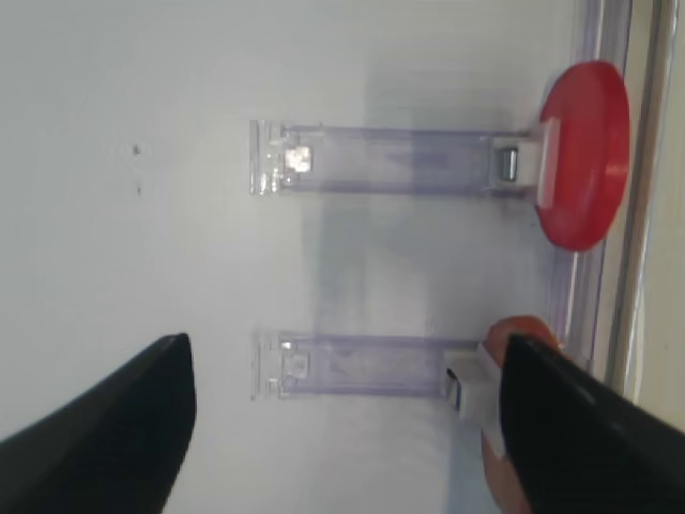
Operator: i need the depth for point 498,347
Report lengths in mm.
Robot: approx. 262 mm
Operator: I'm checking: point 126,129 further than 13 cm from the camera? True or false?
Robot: true
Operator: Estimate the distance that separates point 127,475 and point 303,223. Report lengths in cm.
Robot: approx. 20.7 cm
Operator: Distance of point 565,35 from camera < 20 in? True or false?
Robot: true
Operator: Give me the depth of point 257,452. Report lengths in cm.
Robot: approx. 31.0 cm
